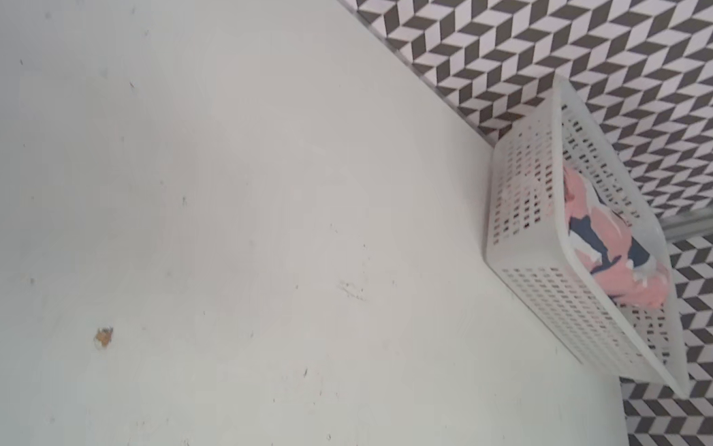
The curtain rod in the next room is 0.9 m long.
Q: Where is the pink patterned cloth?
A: The pink patterned cloth is in the white basket.
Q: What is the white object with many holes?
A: A plastic basket
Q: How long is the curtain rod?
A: 0.9 m
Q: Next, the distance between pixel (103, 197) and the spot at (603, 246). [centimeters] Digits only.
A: 57.8
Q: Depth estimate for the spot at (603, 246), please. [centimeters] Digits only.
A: 62.8
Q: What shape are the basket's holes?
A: The holes in the basket are roughly rectangular.
